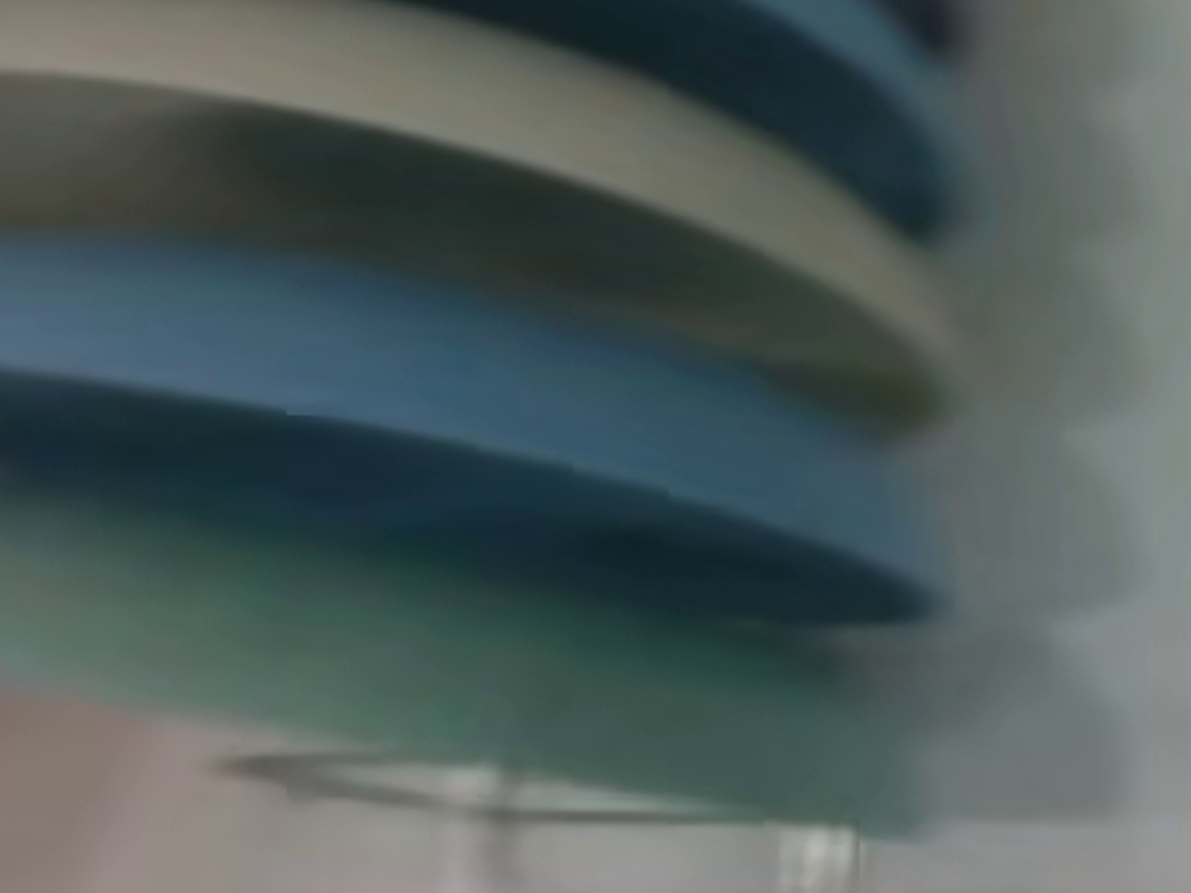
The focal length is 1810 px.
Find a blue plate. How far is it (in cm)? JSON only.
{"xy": [279, 392], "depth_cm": 23.0}
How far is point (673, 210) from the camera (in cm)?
25.9
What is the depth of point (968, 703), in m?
0.38
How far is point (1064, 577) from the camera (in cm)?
37.4
